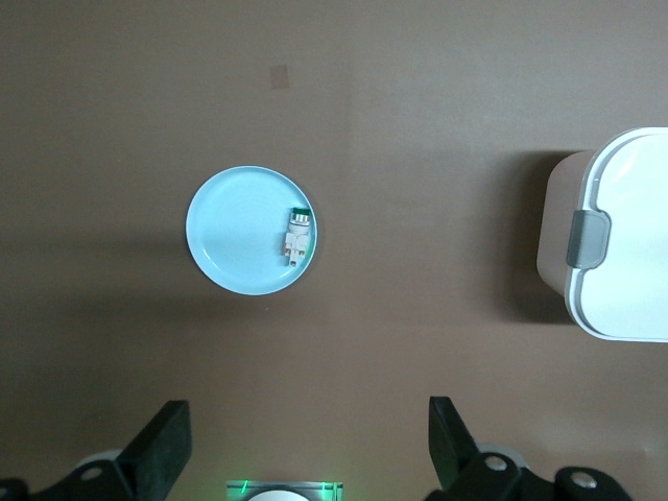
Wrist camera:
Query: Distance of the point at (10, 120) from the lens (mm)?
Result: 551
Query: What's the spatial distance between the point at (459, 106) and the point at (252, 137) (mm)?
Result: 288
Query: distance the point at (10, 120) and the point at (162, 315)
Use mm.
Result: 337
